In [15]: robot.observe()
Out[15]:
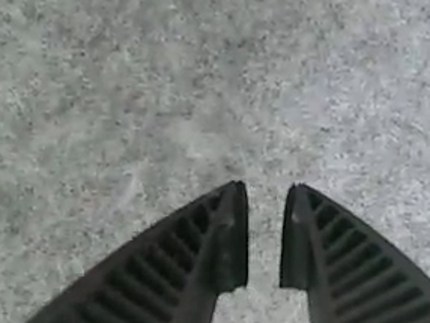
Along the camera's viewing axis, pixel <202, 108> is 18.4 centimetres out.
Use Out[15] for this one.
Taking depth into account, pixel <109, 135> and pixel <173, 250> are 7.6 centimetres apart.
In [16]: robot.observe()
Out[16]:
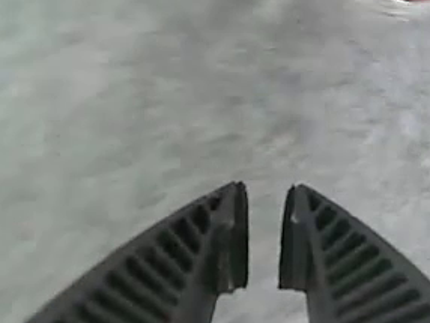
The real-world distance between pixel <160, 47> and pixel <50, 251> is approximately 9.6 centimetres.
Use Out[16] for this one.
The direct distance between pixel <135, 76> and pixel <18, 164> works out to 6.0 centimetres.
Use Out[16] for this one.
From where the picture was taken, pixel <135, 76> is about 29.7 centimetres away.
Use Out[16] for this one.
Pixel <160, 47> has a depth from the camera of 29.8 centimetres.
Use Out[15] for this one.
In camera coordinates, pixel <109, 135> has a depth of 18.5 centimetres.
